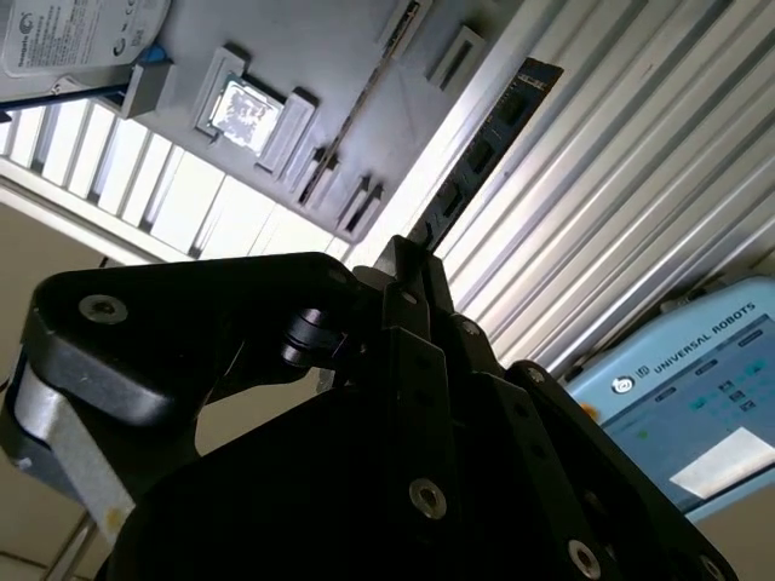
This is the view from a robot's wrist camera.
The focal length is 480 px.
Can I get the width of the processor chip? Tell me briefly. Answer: About 3.7 cm.
